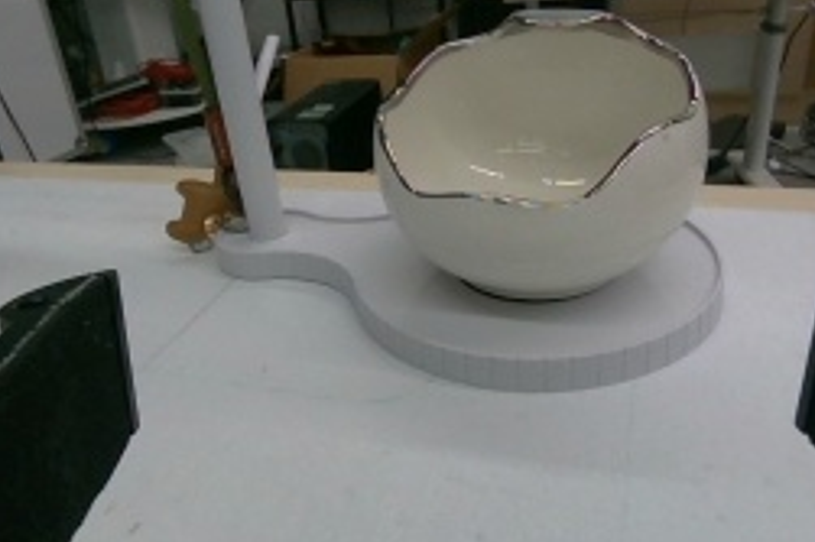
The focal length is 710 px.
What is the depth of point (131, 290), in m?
0.37
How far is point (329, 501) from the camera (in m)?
0.23
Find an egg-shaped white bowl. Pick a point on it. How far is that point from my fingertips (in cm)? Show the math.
Where the fingertips would meet: at (445, 309), depth: about 11.2 cm
Egg-shaped white bowl: at (543, 124), depth: about 33.7 cm
Ahead = object depth - fingertip depth = 33.7 - 11.2 = 22.5 cm
Right of the fingertips: about 6.5 cm
Down from the fingertips: about -7.5 cm
Straight-line distance = sqrt(ahead^2 + right^2 + down^2) = sqrt(22.5^2 + 6.5^2 + (-7.5)^2) = 24.6 cm
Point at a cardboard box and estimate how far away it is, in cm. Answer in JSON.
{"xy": [316, 66], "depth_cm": 264.4}
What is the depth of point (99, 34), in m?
3.00
